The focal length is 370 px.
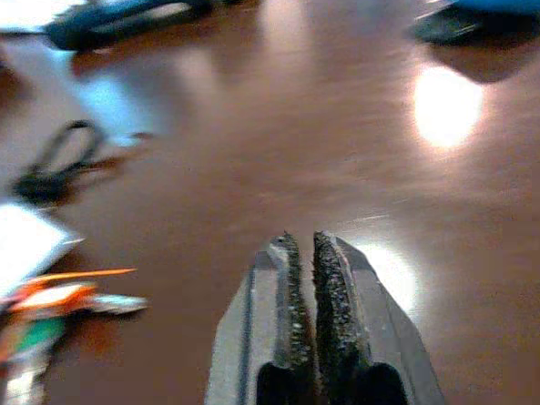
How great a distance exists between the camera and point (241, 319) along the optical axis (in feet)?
0.245

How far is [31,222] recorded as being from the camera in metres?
0.172

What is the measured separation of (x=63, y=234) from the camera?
16.7cm

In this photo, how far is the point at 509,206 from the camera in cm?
12.5

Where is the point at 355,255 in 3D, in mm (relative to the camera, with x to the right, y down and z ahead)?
(21, 13, 92)

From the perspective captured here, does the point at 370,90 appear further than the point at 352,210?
Yes

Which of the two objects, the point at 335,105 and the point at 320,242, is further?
the point at 335,105

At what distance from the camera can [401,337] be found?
70 millimetres

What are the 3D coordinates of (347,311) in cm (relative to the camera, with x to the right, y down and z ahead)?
(1.6, 2.2, 7.4)

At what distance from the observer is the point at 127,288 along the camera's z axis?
13.4 centimetres

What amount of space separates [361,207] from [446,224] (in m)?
0.030

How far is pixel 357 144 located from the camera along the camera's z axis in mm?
168

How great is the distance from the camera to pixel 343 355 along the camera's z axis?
0.223ft

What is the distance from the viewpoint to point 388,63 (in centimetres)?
21.8

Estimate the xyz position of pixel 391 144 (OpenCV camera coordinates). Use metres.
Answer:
(0.054, -0.026, 0.164)

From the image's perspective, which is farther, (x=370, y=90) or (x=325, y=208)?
(x=370, y=90)

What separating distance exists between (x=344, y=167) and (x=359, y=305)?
0.303 feet

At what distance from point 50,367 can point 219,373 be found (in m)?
0.084

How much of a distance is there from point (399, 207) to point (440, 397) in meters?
0.083

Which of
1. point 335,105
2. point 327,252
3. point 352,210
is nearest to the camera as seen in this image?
point 327,252

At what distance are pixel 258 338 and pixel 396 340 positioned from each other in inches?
1.02

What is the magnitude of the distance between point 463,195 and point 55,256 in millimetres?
165

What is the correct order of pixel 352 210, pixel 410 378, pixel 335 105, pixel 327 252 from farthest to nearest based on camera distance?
pixel 335 105 → pixel 352 210 → pixel 327 252 → pixel 410 378
